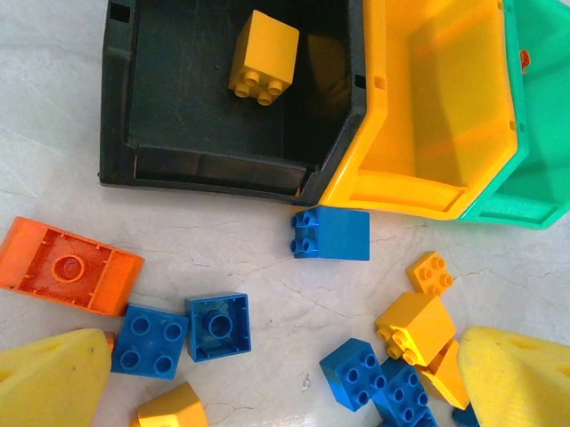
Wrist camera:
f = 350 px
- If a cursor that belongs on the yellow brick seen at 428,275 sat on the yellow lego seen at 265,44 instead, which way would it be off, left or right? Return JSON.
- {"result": "left"}
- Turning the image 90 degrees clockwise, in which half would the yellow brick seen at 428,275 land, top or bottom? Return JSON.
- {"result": "bottom"}
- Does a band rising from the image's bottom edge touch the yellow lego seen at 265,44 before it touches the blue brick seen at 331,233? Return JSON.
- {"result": "no"}
